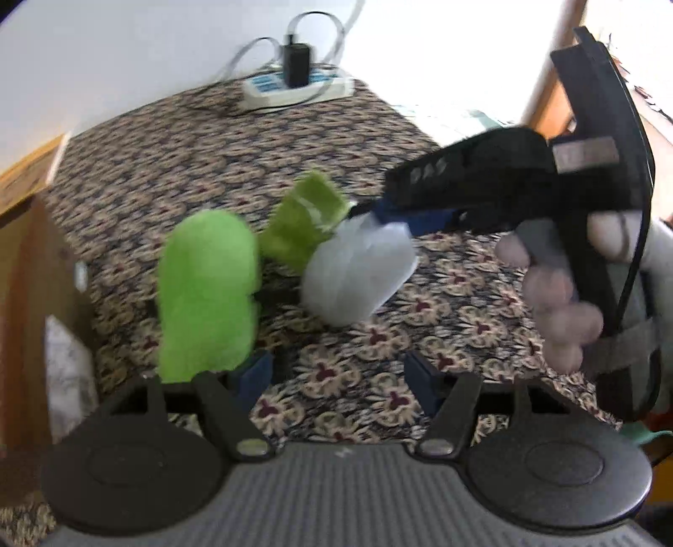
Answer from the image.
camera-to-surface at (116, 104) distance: 406 millimeters
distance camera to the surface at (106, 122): 408 millimeters
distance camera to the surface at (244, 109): 421 millimeters
